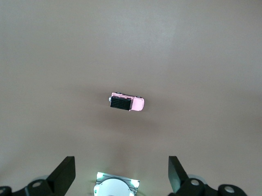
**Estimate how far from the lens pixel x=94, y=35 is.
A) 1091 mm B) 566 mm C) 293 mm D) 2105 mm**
B)

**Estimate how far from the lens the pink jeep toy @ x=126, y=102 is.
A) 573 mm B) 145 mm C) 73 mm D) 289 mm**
A)

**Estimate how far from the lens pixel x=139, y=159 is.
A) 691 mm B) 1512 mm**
A)

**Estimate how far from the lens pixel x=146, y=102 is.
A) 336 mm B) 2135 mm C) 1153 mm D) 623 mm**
D)

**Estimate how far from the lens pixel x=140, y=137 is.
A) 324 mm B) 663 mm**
B)

